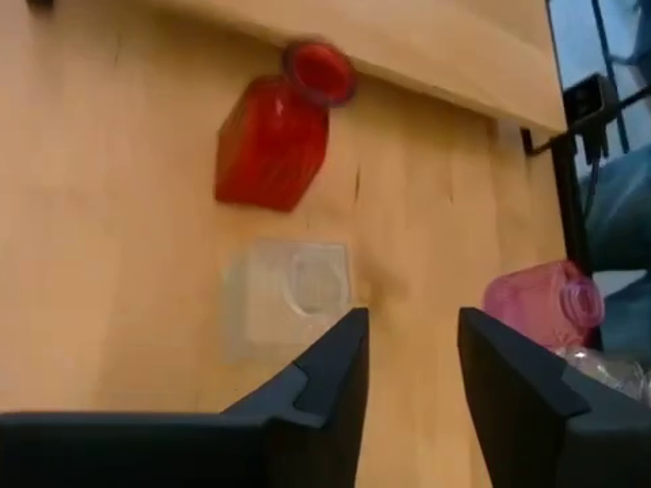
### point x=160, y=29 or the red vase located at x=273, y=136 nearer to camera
the red vase located at x=273, y=136

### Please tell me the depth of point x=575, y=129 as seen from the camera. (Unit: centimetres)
42.4 cm

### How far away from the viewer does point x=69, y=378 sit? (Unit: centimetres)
22.5 cm

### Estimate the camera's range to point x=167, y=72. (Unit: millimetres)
290 mm

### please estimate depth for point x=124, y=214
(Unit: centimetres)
25.6 cm

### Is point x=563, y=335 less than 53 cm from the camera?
yes

